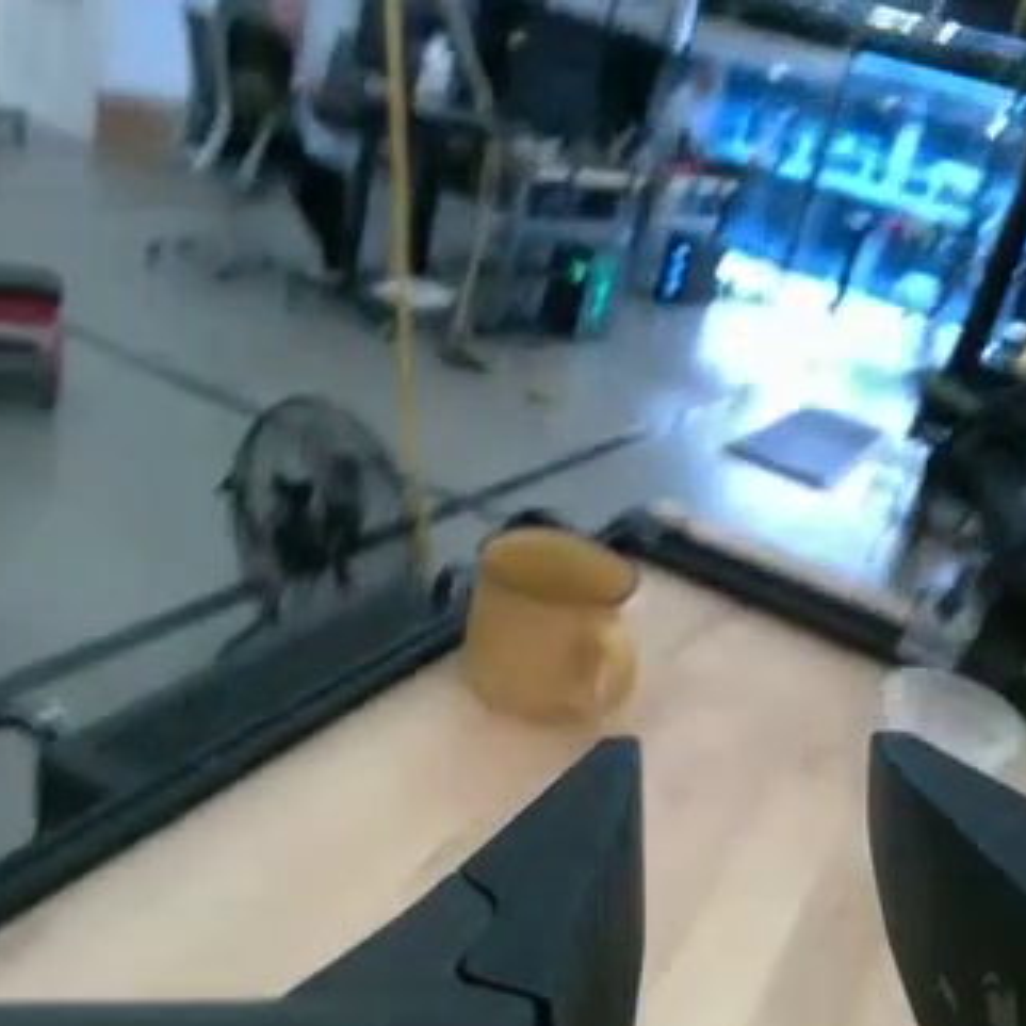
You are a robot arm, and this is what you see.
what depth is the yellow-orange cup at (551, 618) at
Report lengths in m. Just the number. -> 0.671
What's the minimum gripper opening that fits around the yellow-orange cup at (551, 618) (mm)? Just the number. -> 111
